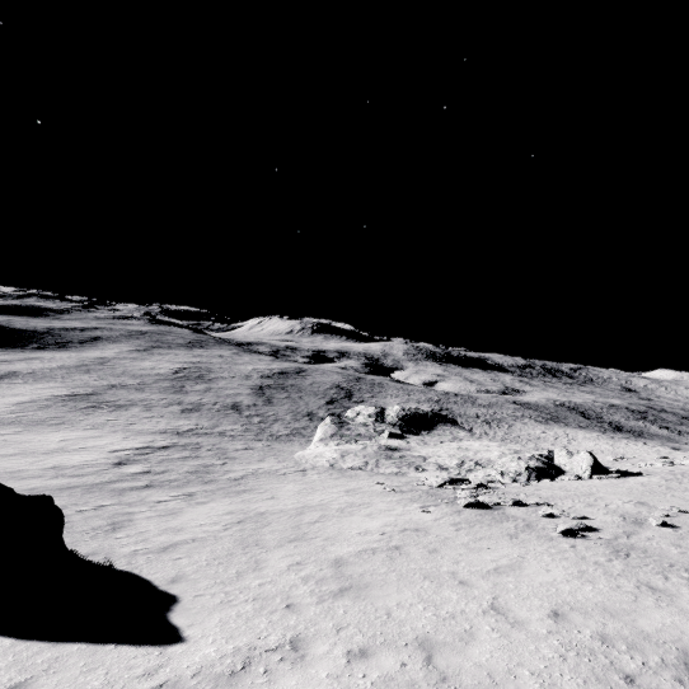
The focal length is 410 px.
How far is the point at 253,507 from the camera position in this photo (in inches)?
653

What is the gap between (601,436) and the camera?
206 feet

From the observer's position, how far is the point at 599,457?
47.0m

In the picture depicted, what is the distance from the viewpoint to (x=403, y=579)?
31.2ft

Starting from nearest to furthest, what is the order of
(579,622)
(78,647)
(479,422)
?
(78,647), (579,622), (479,422)

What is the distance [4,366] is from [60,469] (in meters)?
70.9

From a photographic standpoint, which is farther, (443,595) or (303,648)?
(443,595)

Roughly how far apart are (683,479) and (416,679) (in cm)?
2707

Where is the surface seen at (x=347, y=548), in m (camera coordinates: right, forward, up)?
(0.08, 11.68, -6.14)

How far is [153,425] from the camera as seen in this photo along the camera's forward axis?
43967 mm

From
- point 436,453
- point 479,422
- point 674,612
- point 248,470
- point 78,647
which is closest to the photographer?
point 78,647

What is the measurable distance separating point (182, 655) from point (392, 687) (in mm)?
3395

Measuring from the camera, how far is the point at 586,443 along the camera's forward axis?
5685 centimetres

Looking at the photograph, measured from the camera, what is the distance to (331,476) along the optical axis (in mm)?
26761

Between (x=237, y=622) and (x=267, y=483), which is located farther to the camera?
(x=267, y=483)

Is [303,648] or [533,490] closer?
[303,648]

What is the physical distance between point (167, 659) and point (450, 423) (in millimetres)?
48357

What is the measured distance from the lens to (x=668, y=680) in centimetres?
584

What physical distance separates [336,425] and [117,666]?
1613 inches

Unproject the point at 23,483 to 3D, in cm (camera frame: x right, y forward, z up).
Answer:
(-1589, 1889, -702)

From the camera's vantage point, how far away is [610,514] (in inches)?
643

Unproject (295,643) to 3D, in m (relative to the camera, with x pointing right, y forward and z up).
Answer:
(-0.84, 6.60, -5.18)

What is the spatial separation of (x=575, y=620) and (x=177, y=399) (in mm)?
62173
